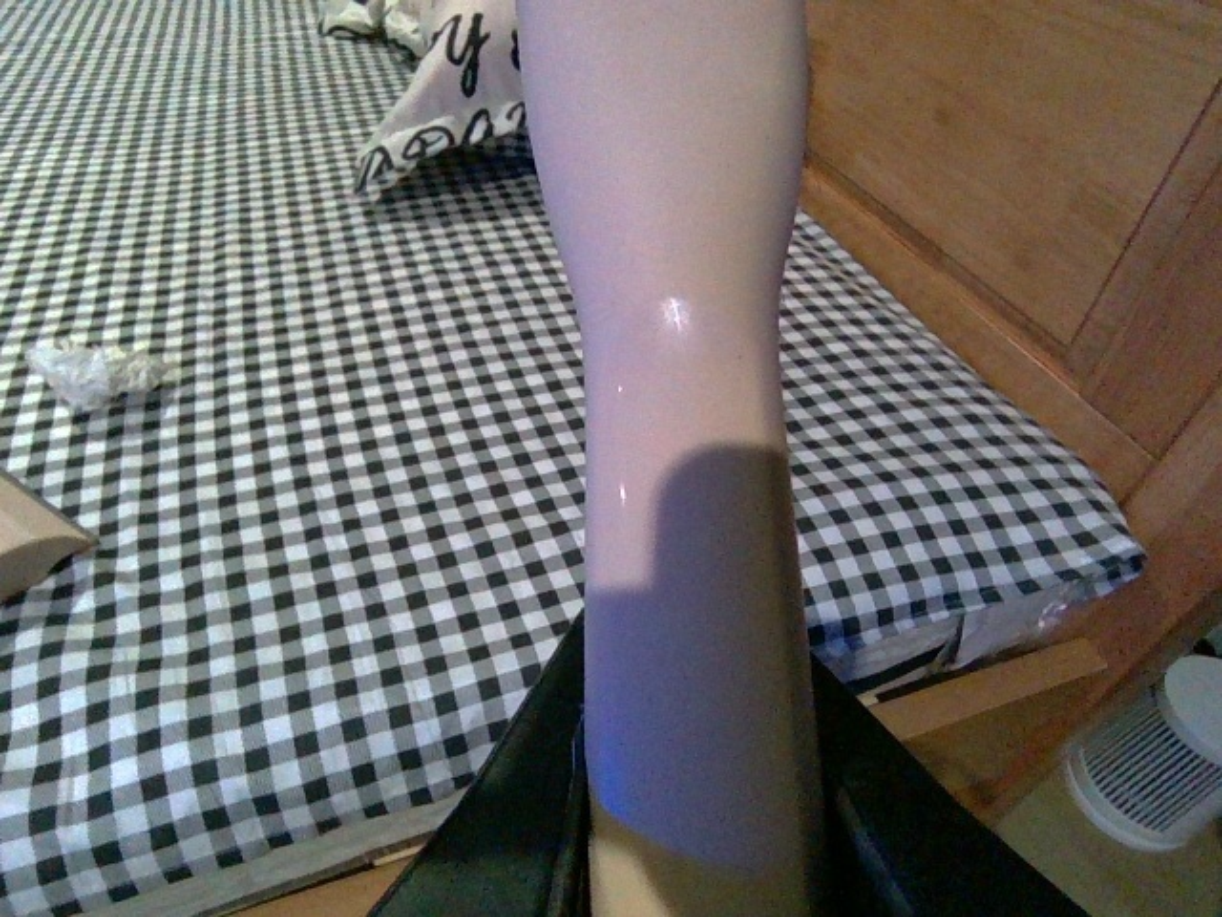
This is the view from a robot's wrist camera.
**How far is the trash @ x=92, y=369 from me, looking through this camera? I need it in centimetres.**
46 cm

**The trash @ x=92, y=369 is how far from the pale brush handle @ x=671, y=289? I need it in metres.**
0.50 m

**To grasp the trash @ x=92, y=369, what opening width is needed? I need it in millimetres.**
38 mm

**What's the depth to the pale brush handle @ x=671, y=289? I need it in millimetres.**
83 mm

